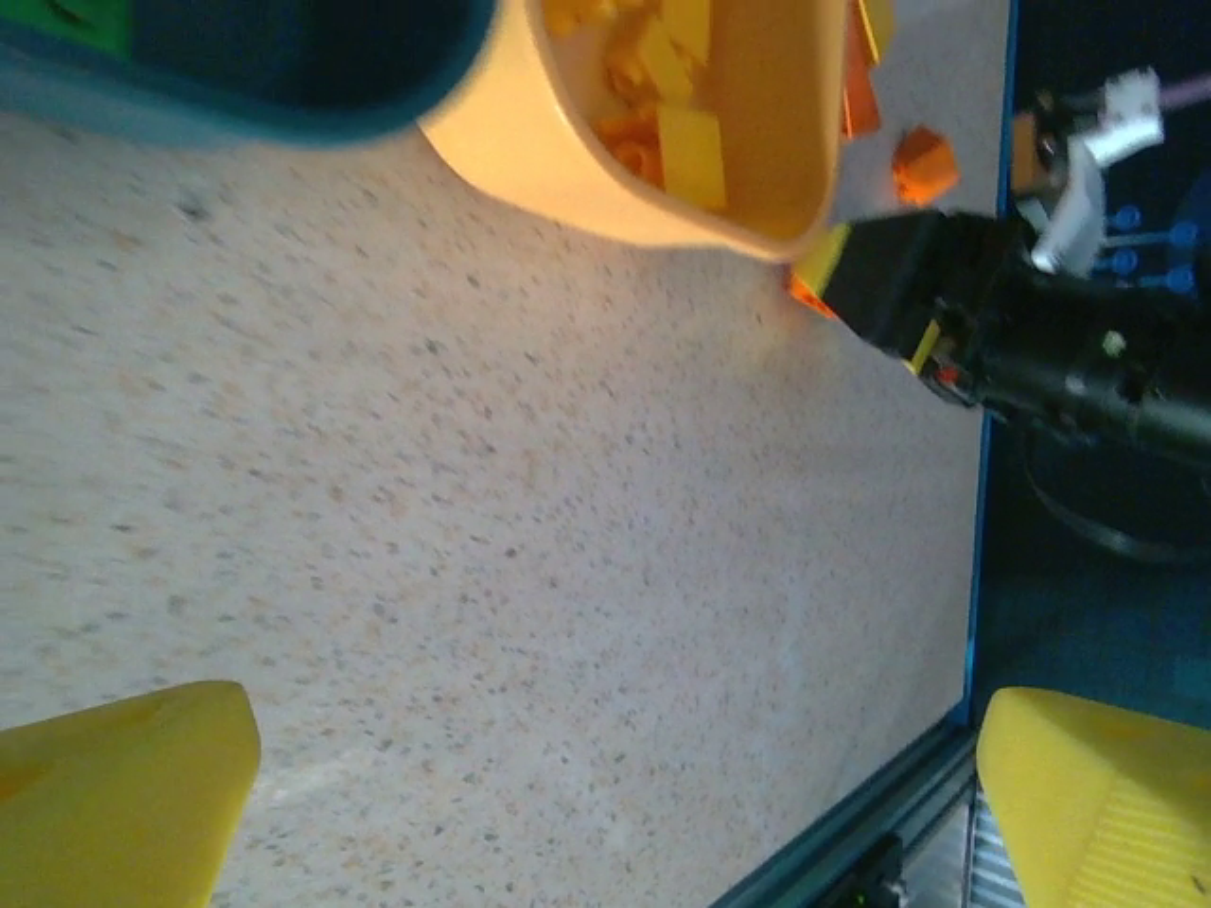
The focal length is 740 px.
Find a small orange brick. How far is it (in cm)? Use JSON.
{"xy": [922, 163], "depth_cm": 45.8}
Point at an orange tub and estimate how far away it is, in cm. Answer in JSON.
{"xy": [568, 171], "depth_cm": 18.2}
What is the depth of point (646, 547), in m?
0.305
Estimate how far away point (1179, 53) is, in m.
0.604
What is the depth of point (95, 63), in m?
0.100
